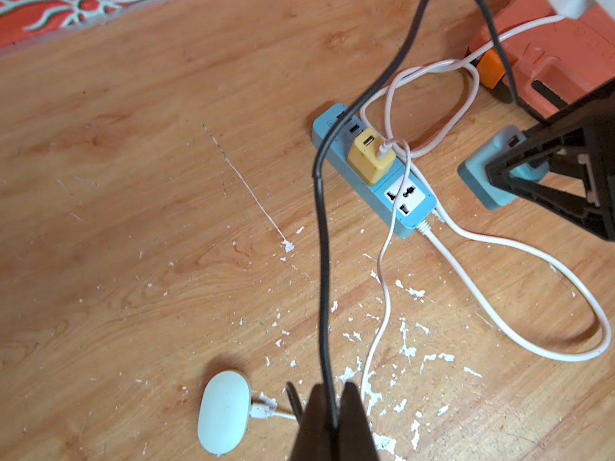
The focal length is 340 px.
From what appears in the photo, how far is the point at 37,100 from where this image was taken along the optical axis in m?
0.410

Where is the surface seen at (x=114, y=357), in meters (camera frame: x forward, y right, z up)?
(0.338, -0.179, -0.110)

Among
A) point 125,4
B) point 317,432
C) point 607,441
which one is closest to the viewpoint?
point 317,432

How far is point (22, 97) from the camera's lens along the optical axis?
0.410 meters

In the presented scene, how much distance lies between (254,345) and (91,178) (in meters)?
0.247

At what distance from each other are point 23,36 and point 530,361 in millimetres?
688

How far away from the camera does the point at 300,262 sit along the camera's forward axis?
14.30 inches

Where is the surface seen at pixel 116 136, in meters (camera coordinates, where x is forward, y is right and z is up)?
(0.401, -0.218, 0.103)

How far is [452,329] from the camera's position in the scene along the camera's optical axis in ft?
1.136

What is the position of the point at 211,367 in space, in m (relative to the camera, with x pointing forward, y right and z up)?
(0.336, -0.090, -0.121)

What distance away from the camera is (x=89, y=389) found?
1.085 feet

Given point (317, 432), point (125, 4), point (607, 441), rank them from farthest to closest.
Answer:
point (125, 4) > point (607, 441) > point (317, 432)

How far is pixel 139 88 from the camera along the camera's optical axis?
41.8cm

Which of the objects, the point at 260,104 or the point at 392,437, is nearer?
the point at 392,437

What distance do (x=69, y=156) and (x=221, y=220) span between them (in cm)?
18.5

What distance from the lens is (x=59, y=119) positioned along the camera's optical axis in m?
0.404

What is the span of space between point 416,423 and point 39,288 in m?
0.386

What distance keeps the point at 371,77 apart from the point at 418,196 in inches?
7.03

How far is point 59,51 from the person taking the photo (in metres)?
0.426

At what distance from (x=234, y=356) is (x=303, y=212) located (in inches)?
6.04

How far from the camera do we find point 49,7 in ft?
1.396

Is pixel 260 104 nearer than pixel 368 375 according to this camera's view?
No
